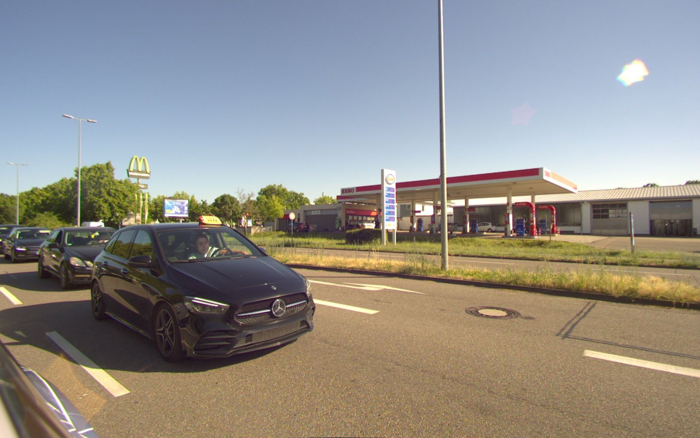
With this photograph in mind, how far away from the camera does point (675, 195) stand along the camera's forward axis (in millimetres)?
43031

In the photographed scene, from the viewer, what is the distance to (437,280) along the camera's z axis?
917 cm

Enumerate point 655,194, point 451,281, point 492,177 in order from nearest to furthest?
point 451,281, point 492,177, point 655,194

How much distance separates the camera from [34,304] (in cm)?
708

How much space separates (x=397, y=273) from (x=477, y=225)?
39.8 metres

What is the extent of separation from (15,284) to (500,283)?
1231 cm

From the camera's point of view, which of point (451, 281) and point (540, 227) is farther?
point (540, 227)

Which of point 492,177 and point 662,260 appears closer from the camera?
point 662,260

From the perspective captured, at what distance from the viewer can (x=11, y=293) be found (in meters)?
8.32

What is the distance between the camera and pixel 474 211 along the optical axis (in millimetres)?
46968

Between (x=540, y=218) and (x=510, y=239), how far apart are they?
577 inches

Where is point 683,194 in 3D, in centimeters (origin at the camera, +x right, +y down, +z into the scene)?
(3967, -262, 4257)

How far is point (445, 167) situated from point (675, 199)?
48.5 meters

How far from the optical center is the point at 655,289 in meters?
6.73

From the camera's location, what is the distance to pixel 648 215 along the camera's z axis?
44.2 m

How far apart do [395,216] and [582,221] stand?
31.6 metres

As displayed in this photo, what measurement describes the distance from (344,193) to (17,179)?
4632 cm

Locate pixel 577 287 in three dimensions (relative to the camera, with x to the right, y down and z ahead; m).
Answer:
(4.75, 1.37, 7.42)

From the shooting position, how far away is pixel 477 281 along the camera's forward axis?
8.52 metres

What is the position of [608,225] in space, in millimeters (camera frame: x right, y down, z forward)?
(34052, 962, 46978)

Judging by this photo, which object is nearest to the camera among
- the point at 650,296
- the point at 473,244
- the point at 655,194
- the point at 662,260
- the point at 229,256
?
the point at 229,256

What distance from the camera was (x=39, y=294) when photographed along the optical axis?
26.7 feet

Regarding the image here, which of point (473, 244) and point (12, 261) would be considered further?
point (473, 244)
